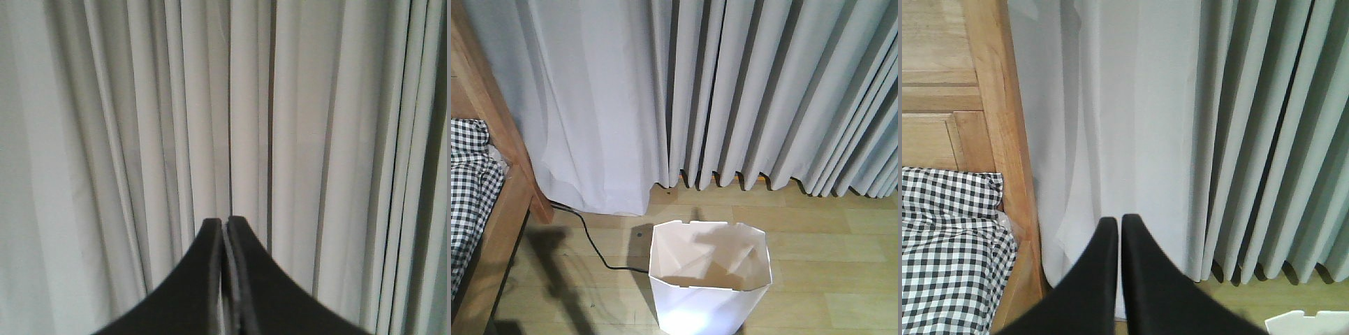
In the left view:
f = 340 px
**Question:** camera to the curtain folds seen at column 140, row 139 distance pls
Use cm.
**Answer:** 87.7 cm.

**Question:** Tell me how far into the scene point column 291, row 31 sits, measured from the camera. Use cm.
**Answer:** 78.4 cm.

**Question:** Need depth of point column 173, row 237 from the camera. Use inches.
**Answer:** 39.6 in.

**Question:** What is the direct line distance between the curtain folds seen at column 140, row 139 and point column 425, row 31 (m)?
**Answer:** 0.708 m.

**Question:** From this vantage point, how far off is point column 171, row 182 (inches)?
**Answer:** 37.7 in.

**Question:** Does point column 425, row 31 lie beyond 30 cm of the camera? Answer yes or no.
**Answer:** Yes.

